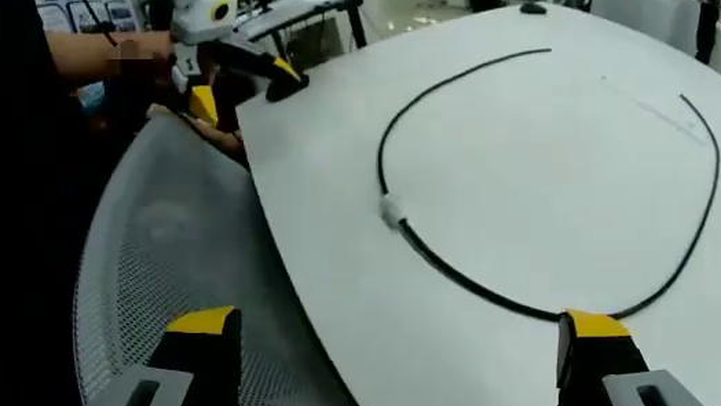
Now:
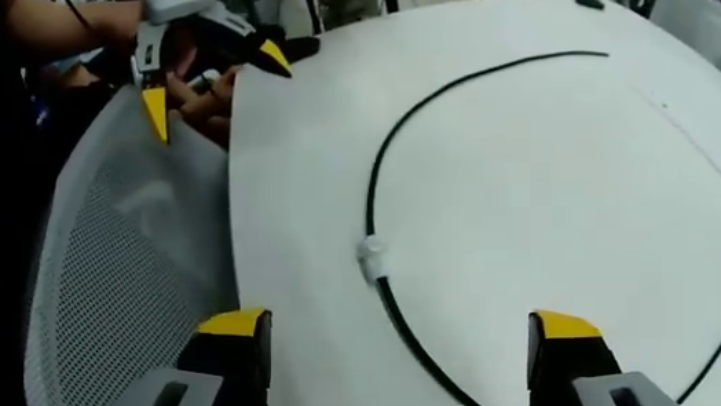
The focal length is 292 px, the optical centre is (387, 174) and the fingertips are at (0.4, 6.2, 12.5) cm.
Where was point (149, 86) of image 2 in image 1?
[196, 84]
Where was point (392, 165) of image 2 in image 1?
[392, 151]
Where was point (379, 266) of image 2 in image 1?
[398, 212]
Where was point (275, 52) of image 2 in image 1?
[287, 67]
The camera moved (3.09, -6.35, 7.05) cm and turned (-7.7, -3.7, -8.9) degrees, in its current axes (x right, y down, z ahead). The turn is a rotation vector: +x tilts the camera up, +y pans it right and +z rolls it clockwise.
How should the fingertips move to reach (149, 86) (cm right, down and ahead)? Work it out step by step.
Match in image 1: (196, 84)
Lens distortion: too large to triangulate
Depth ~ 17.1 cm
Right of the camera ~ -19.5 cm
Down from the camera ~ -7.2 cm
From the fingertips = (right, down, depth) - fingertips = (-19.5, -7.2, 17.1) - (0.4, 6.2, 12.5) = (-19.9, -13.4, 4.6) cm
Would the fingertips close on that exact spot? no
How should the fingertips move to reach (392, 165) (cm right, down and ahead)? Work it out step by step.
Match in image 1: (392, 151)
Lens distortion: small
With the camera's turn undone = (392, 151) rotated by (7.7, 3.7, 8.9) degrees = (418, 113)
Disparity in y = 113 - 165 = -52 px
Pixels from centre = 113 - 174 = -61 px
Depth = (focal length * move down - pixels from centre * move ahead) / disparity = (292 * (-6.35) - (-61) * 7.05) / (-52) = (-1854.2 - (-430.05)) / (-52) = -1424.15 / (-52) = 27.4 cm
Right of the camera = (x - centre x) * depth / focal length = (392 - 387) * 27.4 / 292 = 0.5 cm
Down from the camera = (y - centre y) * depth / focal length = (165 - 174) * 27.4 / 292 = -0.8 cm
From the fingertips = (right, down, depth) - fingertips = (0.5, -0.8, 27.4) - (0.4, 6.2, 12.5) = (0.1, -7.0, 14.9) cm
Would the fingertips close on that exact spot? no
